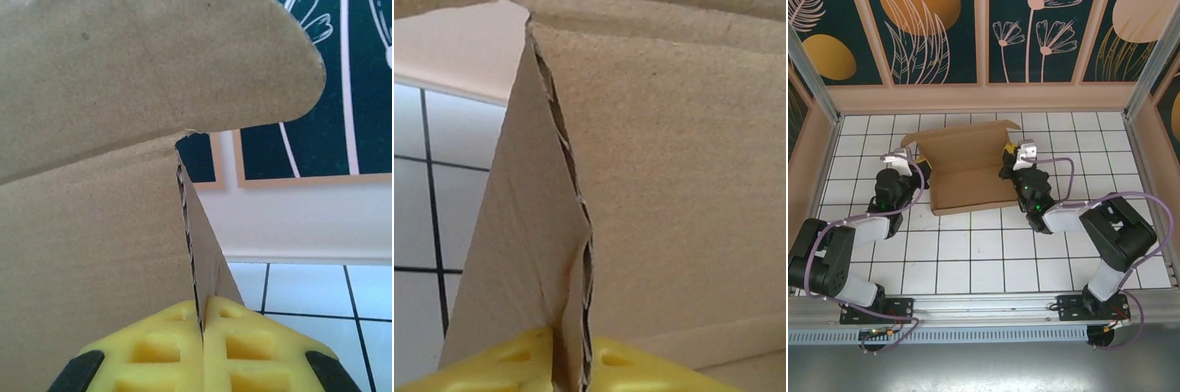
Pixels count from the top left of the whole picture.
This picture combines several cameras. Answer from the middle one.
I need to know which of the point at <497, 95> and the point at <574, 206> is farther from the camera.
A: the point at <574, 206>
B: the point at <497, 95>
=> B
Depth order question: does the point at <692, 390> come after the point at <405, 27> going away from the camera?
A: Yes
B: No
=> B
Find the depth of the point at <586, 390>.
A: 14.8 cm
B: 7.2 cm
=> B
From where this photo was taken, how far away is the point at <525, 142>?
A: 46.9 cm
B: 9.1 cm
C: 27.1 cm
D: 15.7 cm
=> B
